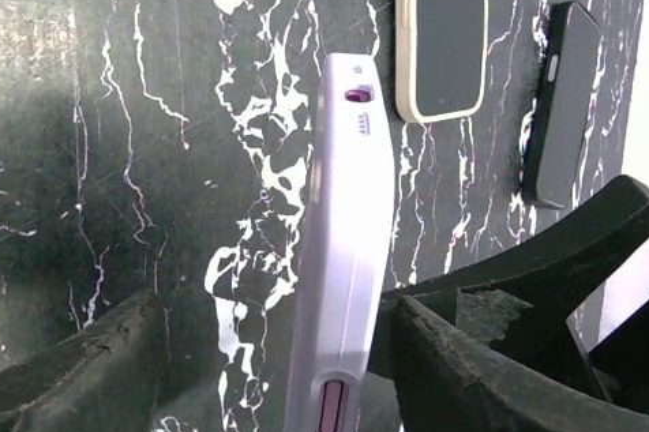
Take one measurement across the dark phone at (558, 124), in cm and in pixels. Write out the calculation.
Actual size ≈ 15.4 cm
Endpoints: (544, 206), (580, 4)
Size in the image = √((580 − 544)² + (206 − 4)²) = 205 px
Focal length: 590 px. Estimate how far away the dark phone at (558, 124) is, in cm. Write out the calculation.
Depth = focal length × actual size ÷ size in the image = 590 × 15.4 ÷ 205 = 44.3 cm
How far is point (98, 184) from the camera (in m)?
0.20
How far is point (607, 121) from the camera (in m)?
0.55
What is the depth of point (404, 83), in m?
0.30
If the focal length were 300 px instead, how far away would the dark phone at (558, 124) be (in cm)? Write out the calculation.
Depth = focal length × actual size ÷ size in the image = 300 × 15.4 ÷ 205 = 22.5 cm
